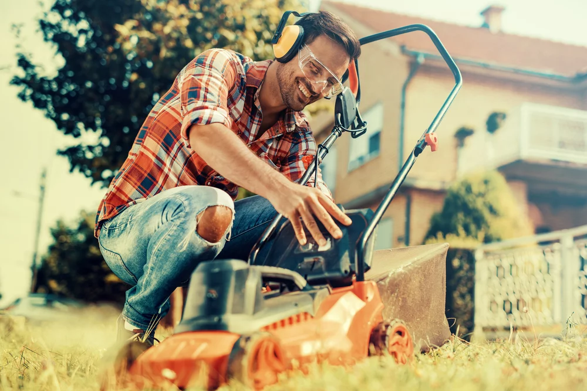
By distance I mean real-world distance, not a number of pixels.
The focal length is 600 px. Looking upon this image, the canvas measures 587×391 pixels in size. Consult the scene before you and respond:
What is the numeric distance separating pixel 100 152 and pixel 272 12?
254 cm

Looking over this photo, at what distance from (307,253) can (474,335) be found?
167 centimetres

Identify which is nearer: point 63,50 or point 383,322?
point 383,322

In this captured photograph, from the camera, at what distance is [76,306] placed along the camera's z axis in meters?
17.6

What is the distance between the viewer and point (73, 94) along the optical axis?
22.7ft

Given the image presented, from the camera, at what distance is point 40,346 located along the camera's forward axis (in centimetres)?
278

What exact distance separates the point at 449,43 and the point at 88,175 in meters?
9.58

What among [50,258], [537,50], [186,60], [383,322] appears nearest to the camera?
[383,322]

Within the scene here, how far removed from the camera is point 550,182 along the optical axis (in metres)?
12.3

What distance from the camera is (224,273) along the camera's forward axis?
5.45ft

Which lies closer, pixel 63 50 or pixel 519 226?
pixel 63 50

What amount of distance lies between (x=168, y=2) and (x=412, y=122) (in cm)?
662

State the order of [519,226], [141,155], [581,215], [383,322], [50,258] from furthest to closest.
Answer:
[50,258]
[581,215]
[519,226]
[141,155]
[383,322]

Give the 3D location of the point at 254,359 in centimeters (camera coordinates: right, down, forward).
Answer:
(-10, 42, 153)

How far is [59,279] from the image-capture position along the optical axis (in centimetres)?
2366

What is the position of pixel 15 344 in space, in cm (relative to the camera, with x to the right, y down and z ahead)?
(-158, 85, 340)

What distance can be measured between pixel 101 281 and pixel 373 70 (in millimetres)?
10482

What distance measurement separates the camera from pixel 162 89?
6570mm

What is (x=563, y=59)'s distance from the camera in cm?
1517

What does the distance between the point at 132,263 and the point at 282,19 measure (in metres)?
1.22

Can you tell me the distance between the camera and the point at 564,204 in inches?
496

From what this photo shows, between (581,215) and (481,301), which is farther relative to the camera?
(581,215)

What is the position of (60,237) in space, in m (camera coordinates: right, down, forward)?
(-9.90, 1.80, 25.48)
